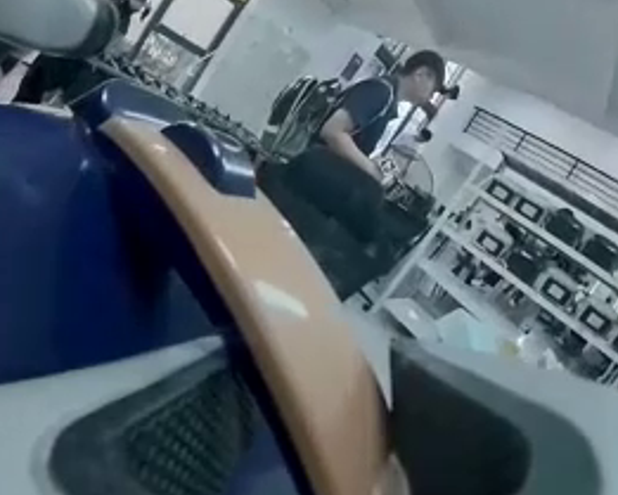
Out of the spot at (346,230) and the spot at (479,98), closest to the camera is the spot at (346,230).
Between the spot at (493,67) and the spot at (505,24), the one closer to the camera is the spot at (505,24).
The vector from the spot at (493,67) to the spot at (410,299) has a length of 2.50 m.
Looking through the camera, the spot at (470,240) is about 2.80 m away.
From the viewpoint of this photo, the spot at (496,261) is 2.67 m away.
